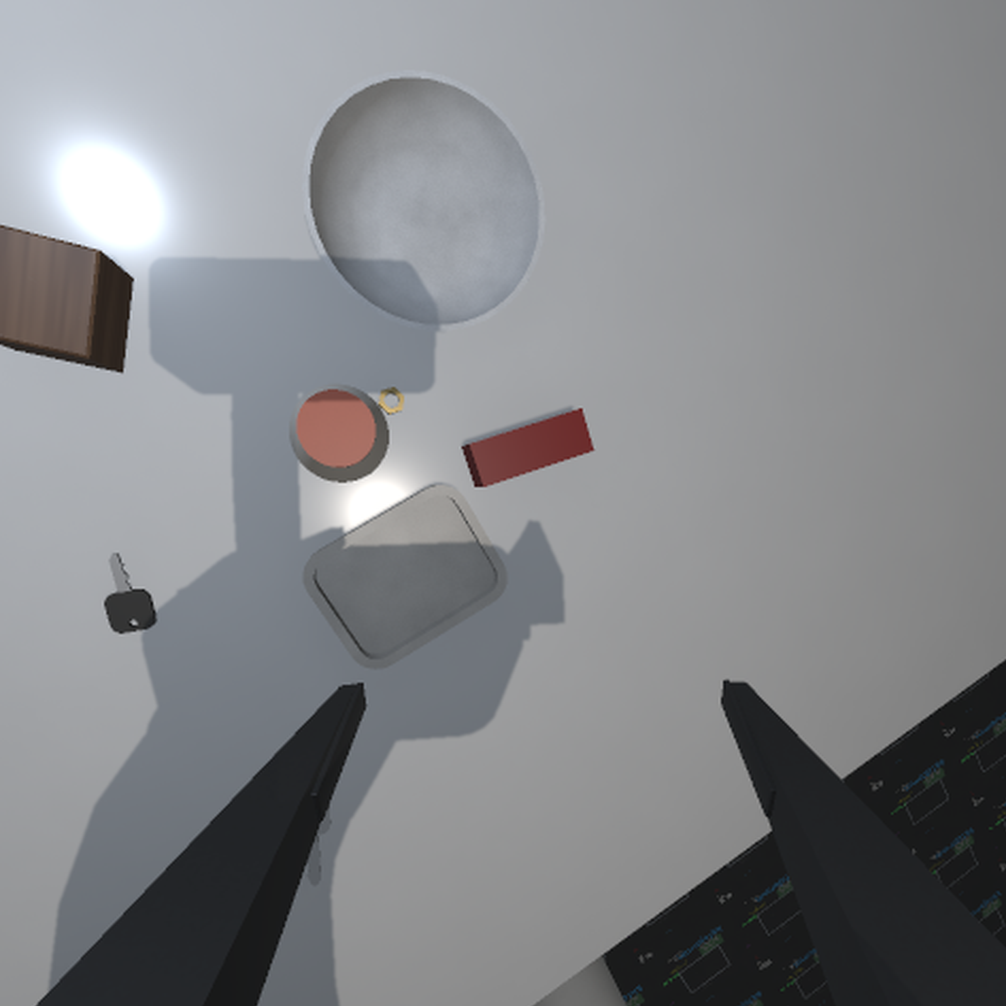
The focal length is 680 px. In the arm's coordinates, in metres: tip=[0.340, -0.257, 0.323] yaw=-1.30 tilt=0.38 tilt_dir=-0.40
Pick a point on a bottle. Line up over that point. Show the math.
Bottle: pixel (339, 432)
Going straight down, the gripper lands at: (426, 548)
Error right in the picture ~ -0.041 m
Error up in the picture ~ 0.059 m
Picture right, in the arm's axes = (cos(yaw), sin(yaw)) = (cos(-1.30), sin(-1.30)) = (0.267, -0.964)
Picture up, in the arm's axes = (-sin(yaw), cos(yaw)) = (0.964, 0.267)
Move = error right * picture right + error up * picture up = -0.041 * (0.267, -0.964) + 0.059 * (0.964, 0.267) = (0.046, 0.055) m
Target = tip + move = (0.340, -0.257) + (0.046, 0.055) = (0.386, -0.202) m
Length of the move = sqrt(0.046**2 + 0.055**2) = 0.072 m
Lined up before the move (within 0.02 m)? 0.072 >= 0.02, so no
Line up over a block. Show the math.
Block: pixel (528, 449)
Going straight down, the gripper lands at: (426, 548)
Error right in the picture ~ 0.055 m
Error up in the picture ~ 0.055 m
Picture right, in the arm's axes = (cos(yaw), sin(yaw)) = (cos(-1.30), sin(-1.30)) = (0.267, -0.964)
Picture up, in the arm's axes = (-sin(yaw), cos(yaw)) = (0.964, 0.267)
Move = error right * picture right + error up * picture up = 0.055 * (0.267, -0.964) + 0.055 * (0.964, 0.267) = (0.068, -0.038) m
Target = tip + move = (0.340, -0.257) + (0.068, -0.038) = (0.408, -0.295) m
Length of the move = sqrt(0.068**2 + (-0.038)**2) = 0.078 m
Lined up before the move (within 0.02 m)? 0.078 >= 0.02, so no
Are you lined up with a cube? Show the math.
Cube: pixel (47, 296)
Going straight down, the gripper lands at: (426, 548)
Error right in the picture ~ -0.160 m
Error up in the picture ~ 0.119 m
Picture right, in the arm's axes = (cos(yaw), sin(yaw)) = (cos(-1.30), sin(-1.30)) = (0.267, -0.964)
Picture up, in the arm's axes = (-sin(yaw), cos(yaw)) = (0.964, 0.267)
Move = error right * picture right + error up * picture up = -0.160 * (0.267, -0.964) + 0.119 * (0.964, 0.267) = (0.072, 0.186) m
Target = tip + move = (0.340, -0.257) + (0.072, 0.186) = (0.412, -0.071) m
Length of the move = sqrt(0.072**2 + 0.186**2) = 0.199 m
Lined up (within 0.02 m)? 0.199 >= 0.02, so no
